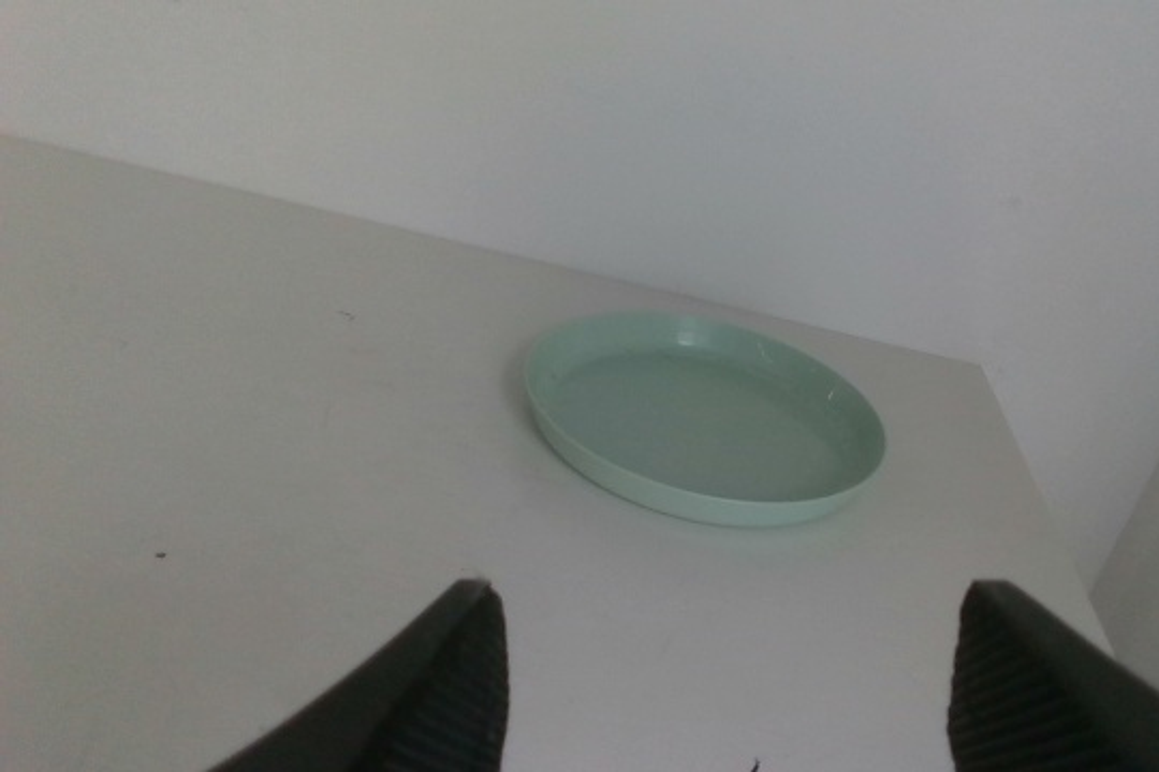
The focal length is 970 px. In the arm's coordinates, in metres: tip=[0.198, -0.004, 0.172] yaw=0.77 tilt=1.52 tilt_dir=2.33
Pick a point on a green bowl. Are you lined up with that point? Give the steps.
Green bowl: pixel (705, 414)
Where the gripper would land if lowered straight down: below the picture
Gap right in the picture ≈ 0.028 m
Gap up in the picture ≈ 0.370 m
Picture right, in the arm's axes = (cos(yaw), sin(yaw)) = (cos(0.77), sin(0.77)) = (0.718, 0.696)
Picture up, in the arm's axes = (-sin(yaw), cos(yaw)) = (-0.696, 0.718)
Move = gap right · picture right + gap up · picture up = 0.028 · (0.718, 0.696) + 0.370 · (-0.696, 0.718) = (-0.237, 0.285) m
New position = tip + move = (0.198, -0.004) + (-0.237, 0.285) = (-0.039, 0.281) m
Distance to move = √((-0.237)² + 0.285²) = 0.371 m
Lined up (within 0.02 m)? 0.371 ≥ 0.02, so no
